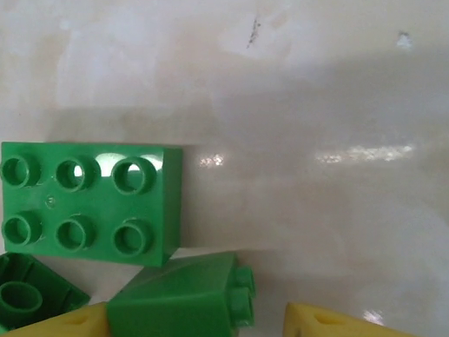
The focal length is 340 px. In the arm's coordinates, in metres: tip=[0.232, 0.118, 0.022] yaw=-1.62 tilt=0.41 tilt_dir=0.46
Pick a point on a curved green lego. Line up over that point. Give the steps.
Curved green lego: at (174, 326)
Going straight down, the gripper lands at: (202, 319)
Gap right in the picture ≈ -0.003 m
Gap up in the picture ≈ 0.007 m, ignoring height (the point only appears below the landing spot because of the viewpoint)
Picture right, in the arm's axes = (cos(yaw), sin(yaw)) = (cos(-1.62), sin(-1.62)) = (-0.049, -0.999)
Picture up, in the arm's axes = (-sin(yaw), cos(yaw)) = (0.999, -0.049)
Move = gap right × picture right + gap up × picture up = -0.003 × (-0.049, -0.999) + 0.007 × (0.999, -0.049) = (0.007, 0.003) m
Goal = tip + move = (0.232, 0.118) + (0.007, 0.003) = (0.239, 0.121) m
Length of the move = √(0.007² + 0.003²) = 0.008 m
Lined up before moving (within 0.02 m)? 0.008 < 0.02, so yes
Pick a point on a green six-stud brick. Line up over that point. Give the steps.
Green six-stud brick: at (87, 204)
Going straight down, the gripper lands at: (202, 319)
Gap right in the picture ≈ -0.031 m
Gap up in the picture ≈ 0.033 m
Picture right, in the arm's axes = (cos(yaw), sin(yaw)) = (cos(-1.62), sin(-1.62)) = (-0.049, -0.999)
Picture up, in the arm's axes = (-sin(yaw), cos(yaw)) = (0.999, -0.049)
Move = gap right × picture right + gap up × picture up = -0.031 × (-0.049, -0.999) + 0.033 × (0.999, -0.049) = (0.034, 0.029) m
Goal = tip + move = (0.232, 0.118) + (0.034, 0.029) = (0.266, 0.147) m
Length of the move = √(0.034² + 0.029²) = 0.045 m
Lined up before moving (within 0.02 m)? 0.045 ≥ 0.02, so no
